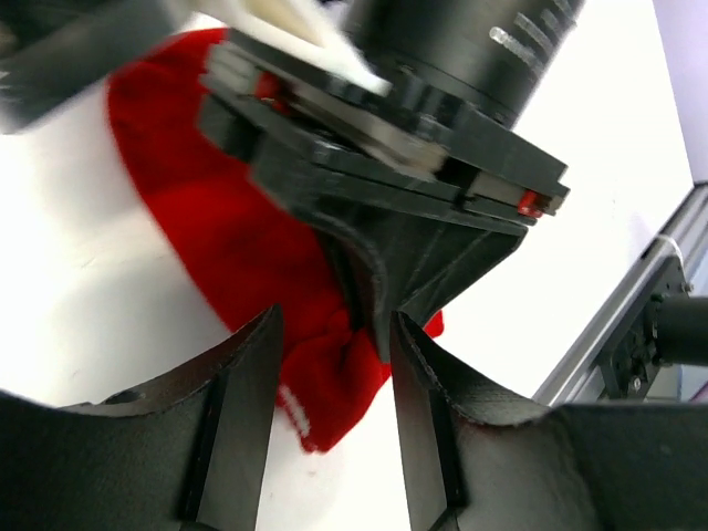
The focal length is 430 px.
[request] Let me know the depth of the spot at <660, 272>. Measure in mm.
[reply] The depth is 429 millimetres.
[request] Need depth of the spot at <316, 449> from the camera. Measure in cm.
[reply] Somewhere near 17.5 centimetres.
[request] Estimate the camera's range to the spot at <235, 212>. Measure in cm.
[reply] Somewhere near 17.2 centimetres.
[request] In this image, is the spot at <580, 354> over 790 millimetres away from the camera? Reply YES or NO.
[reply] NO
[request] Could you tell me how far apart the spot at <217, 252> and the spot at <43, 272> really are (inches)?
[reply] About 2.2 inches, straight-line.
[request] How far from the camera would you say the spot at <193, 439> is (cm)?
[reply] About 6.8 centimetres from the camera.
